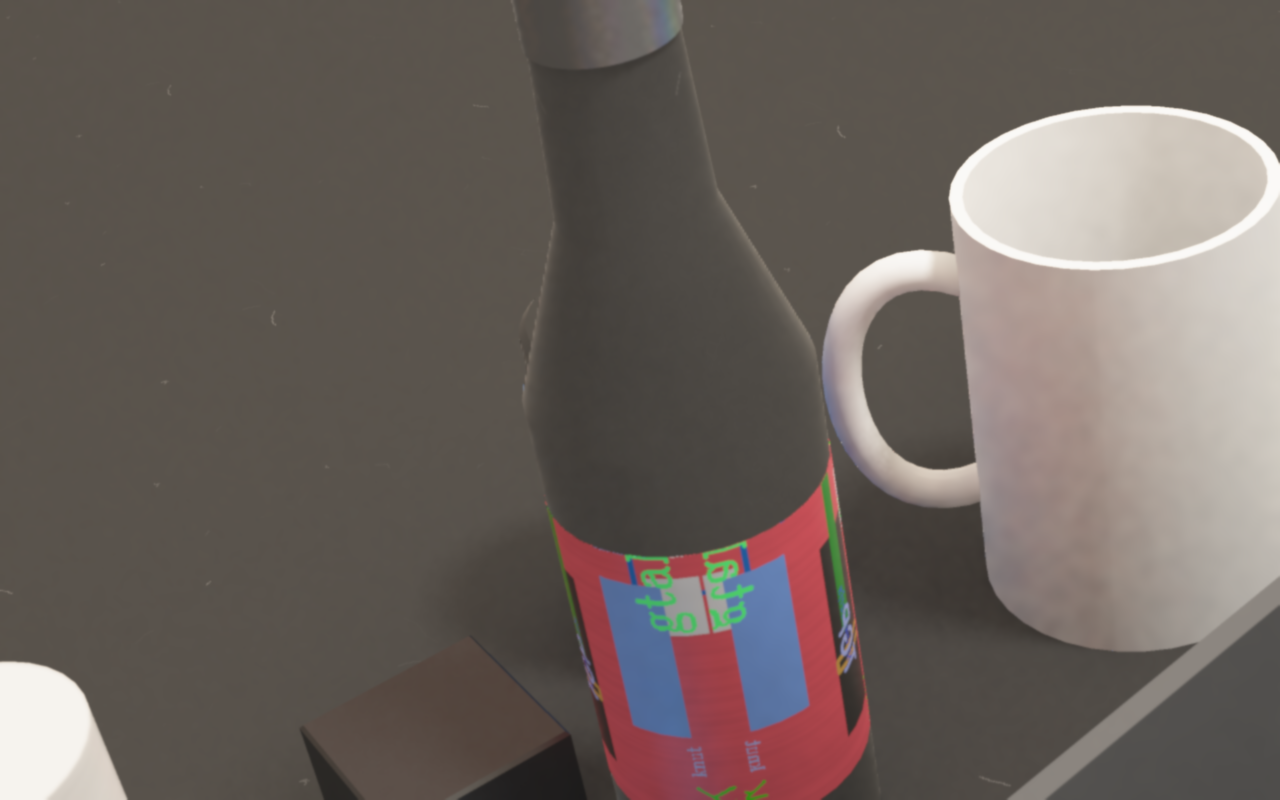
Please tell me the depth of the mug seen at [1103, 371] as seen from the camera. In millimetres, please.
507 mm
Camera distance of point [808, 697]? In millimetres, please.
458 mm
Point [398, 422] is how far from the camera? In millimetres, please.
697 mm
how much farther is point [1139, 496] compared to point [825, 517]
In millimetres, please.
80 mm
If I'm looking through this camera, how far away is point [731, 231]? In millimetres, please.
418 mm
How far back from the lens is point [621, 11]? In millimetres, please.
382 mm
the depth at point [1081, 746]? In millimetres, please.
362 mm
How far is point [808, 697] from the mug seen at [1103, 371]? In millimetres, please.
111 mm
